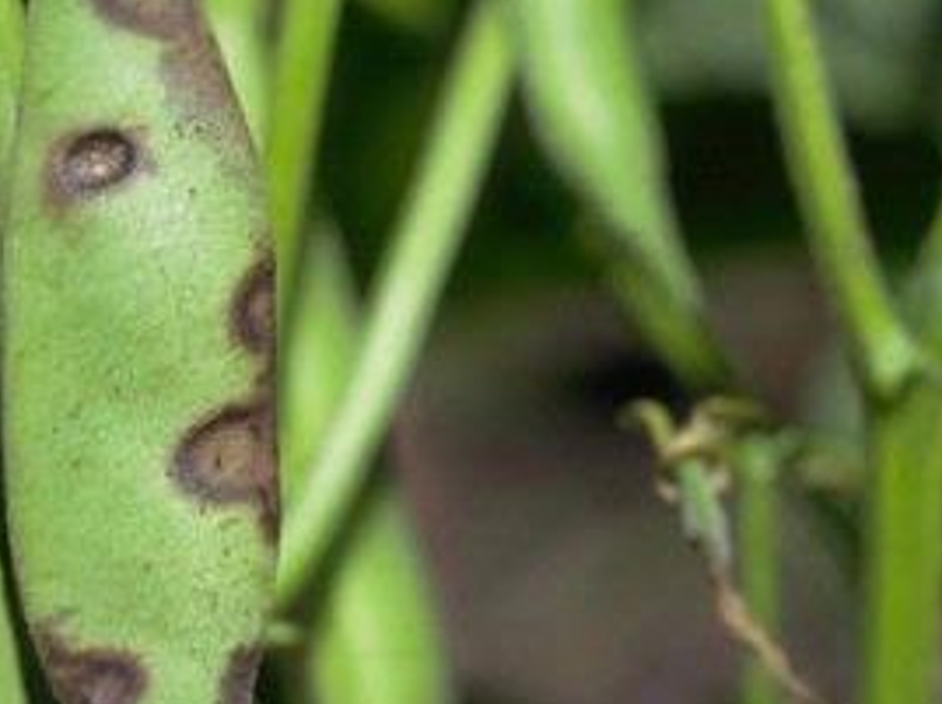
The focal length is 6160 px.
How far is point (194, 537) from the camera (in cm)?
36.5
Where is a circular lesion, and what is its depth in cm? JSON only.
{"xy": [92, 677], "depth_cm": 36.5}
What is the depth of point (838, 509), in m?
0.445
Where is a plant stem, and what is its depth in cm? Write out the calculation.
Pixel: (407, 285)
Endpoints: (281, 600), (499, 12)
Size in the image = √((499 - 281)² + (600 - 12)²) = 627 px
Physical size ≈ 4.6 cm
Distance from the camera = focal length · physical size / size in the image = 6160 · 4.6 / 627 = 45.2 cm
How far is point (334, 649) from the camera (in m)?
0.454
